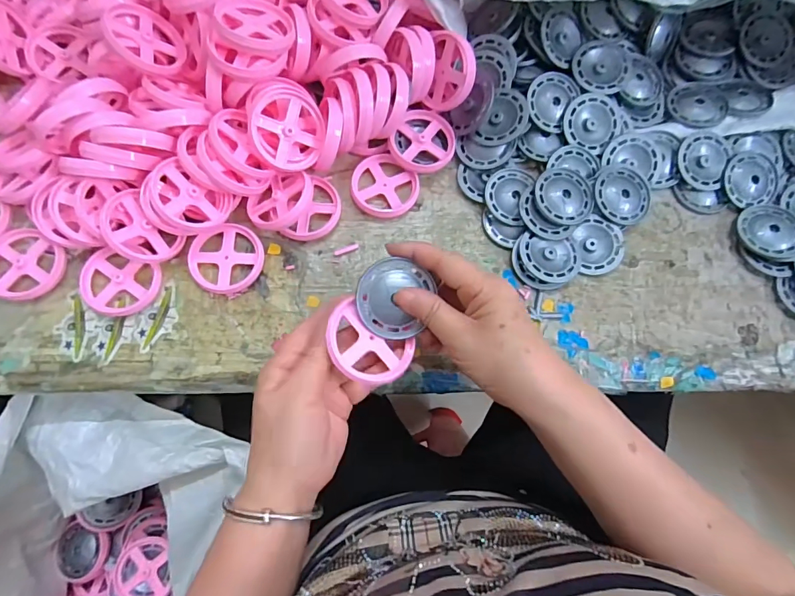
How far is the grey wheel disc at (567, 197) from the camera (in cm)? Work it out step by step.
Opposite edges: (534, 197), (593, 197)
Actual span ≈ 5.5 cm
Span in pixels = 593 − 534 = 59 px
Focal length ≈ 430 px
Distance = focal length × actual span / span in pixels = 430 × 5.5 / 59 = 40.1 cm
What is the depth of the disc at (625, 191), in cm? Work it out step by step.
Opposite edges: (621, 165), (621, 226)
Actual span ≈ 5.7 cm
Span in pixels = 226 − 165 = 61 px
Distance = focal length × actual span / span in pixels = 430 × 5.7 / 61 = 40.2 cm
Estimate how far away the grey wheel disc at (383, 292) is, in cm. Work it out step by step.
Opposite edges: (396, 257), (396, 340)
Actual span ≈ 6.0 cm
Span in pixels = 340 − 257 = 83 px
Distance = focal length × actual span / span in pixels = 430 × 6.0 / 83 = 31.1 cm
